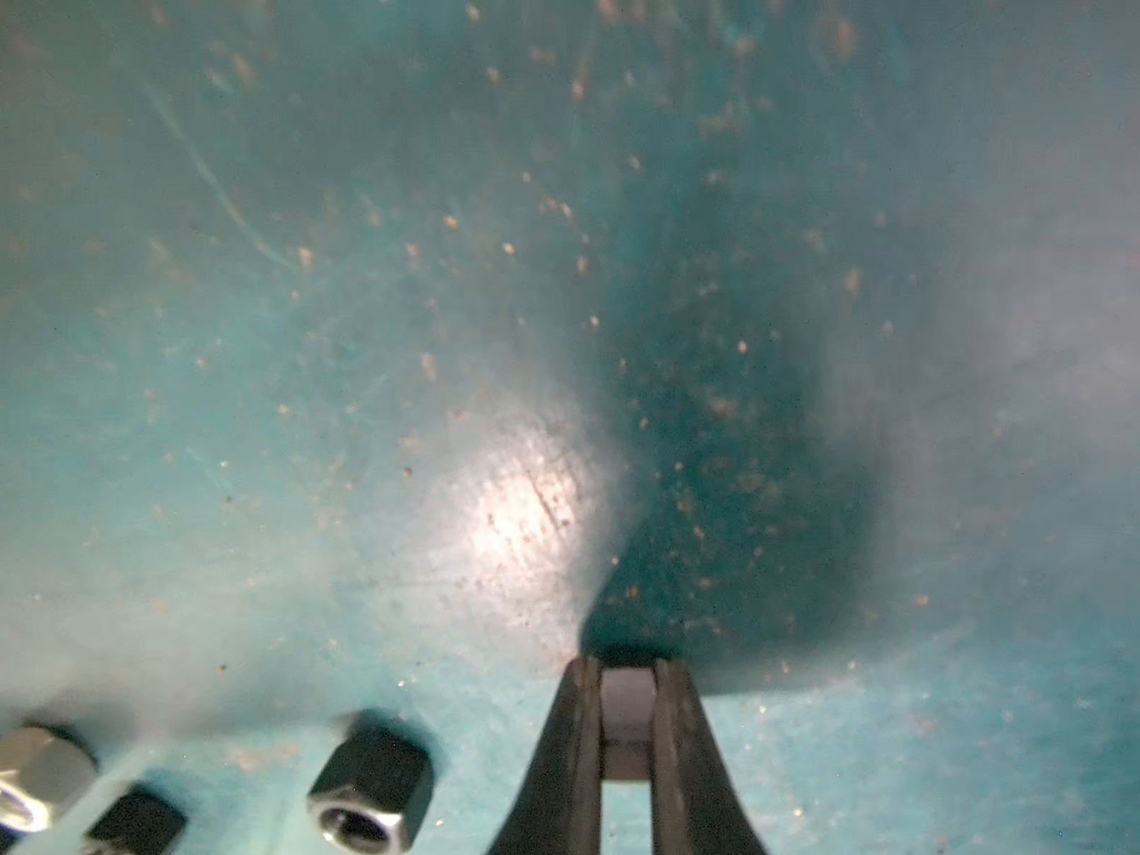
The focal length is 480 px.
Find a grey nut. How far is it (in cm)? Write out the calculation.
Location: (375, 781)
Edges: (322, 770), (422, 819)
Size in the image = sqrt((422 - 322)^2 + (819 - 770)^2) = 111 px
Actual size: about 2.5 cm
Depth = focal length * actual size / size in the image = 480 * 2.5 / 111 = 10.8 cm
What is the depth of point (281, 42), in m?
0.06
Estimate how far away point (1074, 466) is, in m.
0.07
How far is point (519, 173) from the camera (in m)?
0.07
